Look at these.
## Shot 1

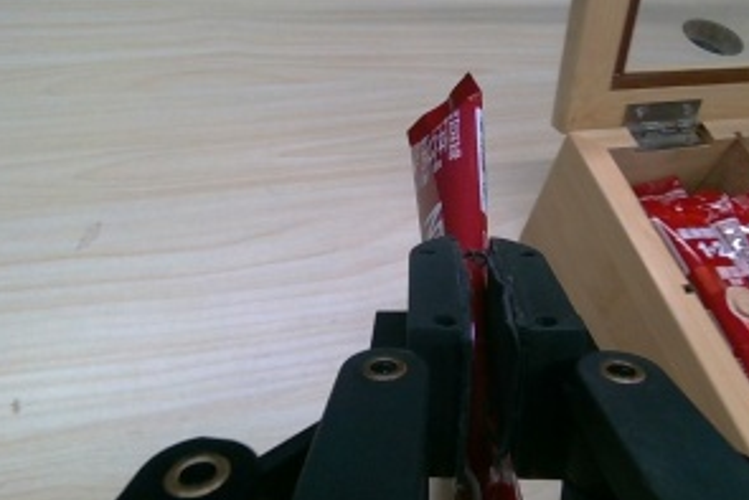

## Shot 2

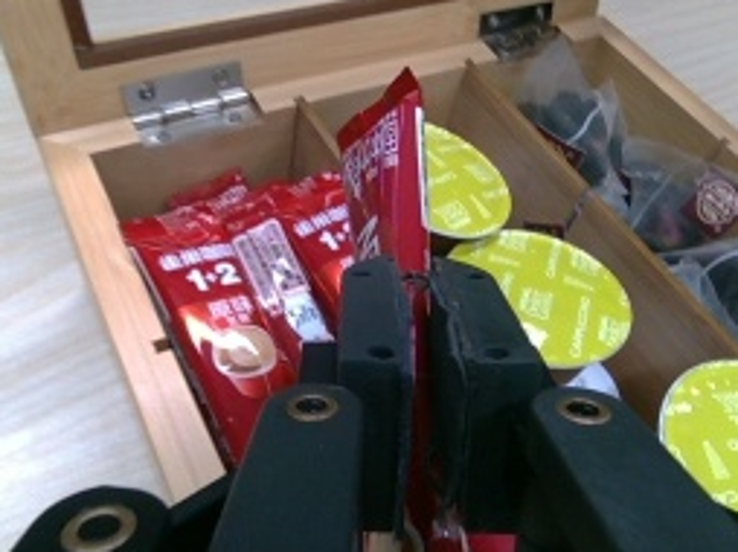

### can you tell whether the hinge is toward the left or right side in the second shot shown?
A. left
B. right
A. left

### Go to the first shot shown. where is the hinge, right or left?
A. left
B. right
B. right

